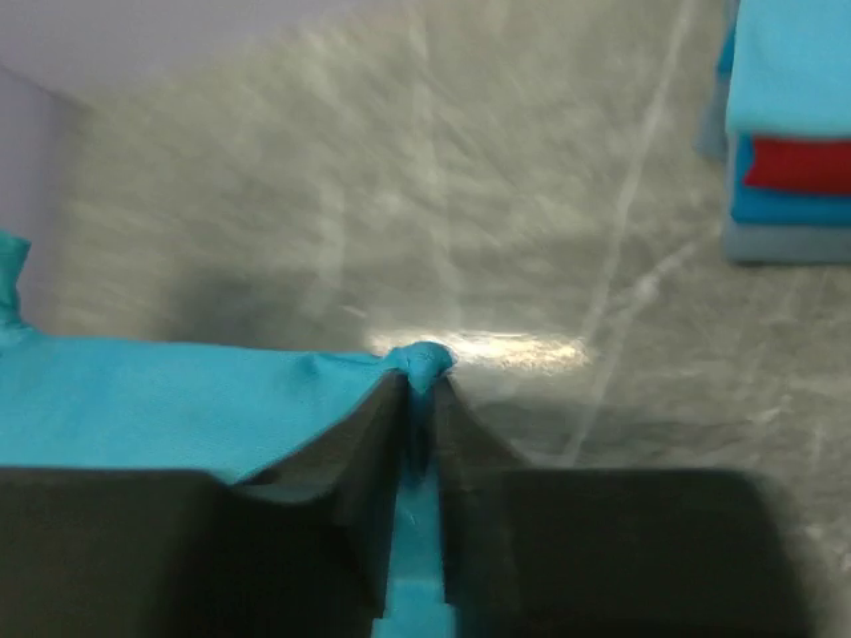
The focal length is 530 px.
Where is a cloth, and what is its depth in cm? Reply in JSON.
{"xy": [754, 205], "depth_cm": 28.9}
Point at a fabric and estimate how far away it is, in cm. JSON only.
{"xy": [787, 165], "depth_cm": 25.8}
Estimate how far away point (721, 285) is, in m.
0.327
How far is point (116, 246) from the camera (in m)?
0.630
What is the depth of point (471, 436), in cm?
9.3
